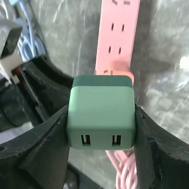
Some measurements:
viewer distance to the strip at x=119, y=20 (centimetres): 23.8
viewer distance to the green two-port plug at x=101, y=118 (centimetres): 12.2
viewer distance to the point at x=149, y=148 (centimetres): 8.0
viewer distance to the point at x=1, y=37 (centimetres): 24.5
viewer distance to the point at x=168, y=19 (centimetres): 24.4
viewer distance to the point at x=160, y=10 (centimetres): 24.7
